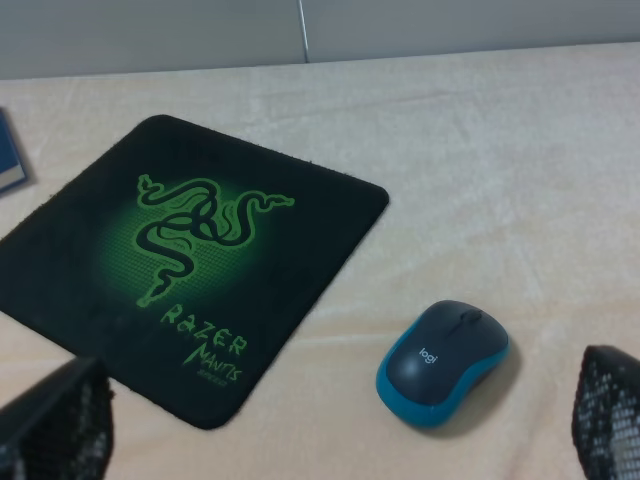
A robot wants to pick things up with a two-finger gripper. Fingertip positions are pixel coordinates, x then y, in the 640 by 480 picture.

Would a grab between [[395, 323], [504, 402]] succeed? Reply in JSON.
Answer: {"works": true}

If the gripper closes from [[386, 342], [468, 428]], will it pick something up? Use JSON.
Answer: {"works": true}

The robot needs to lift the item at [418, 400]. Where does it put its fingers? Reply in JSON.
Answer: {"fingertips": [[393, 335], [494, 402]]}

